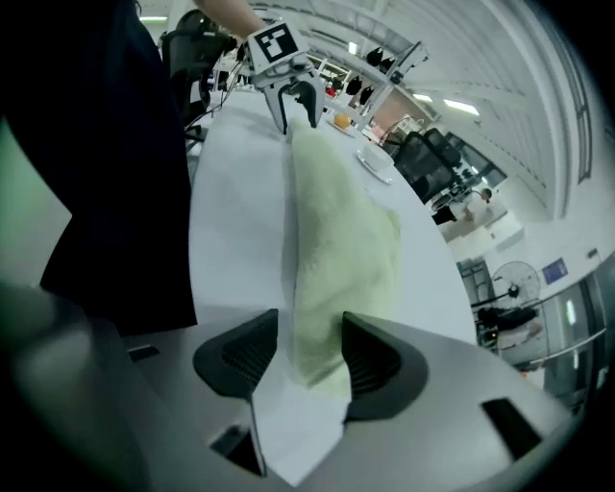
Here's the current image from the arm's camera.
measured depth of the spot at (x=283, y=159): 0.234 m
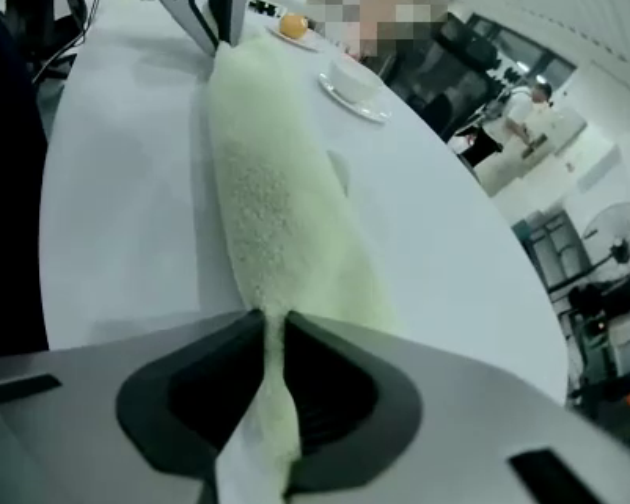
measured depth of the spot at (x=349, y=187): 0.253 m
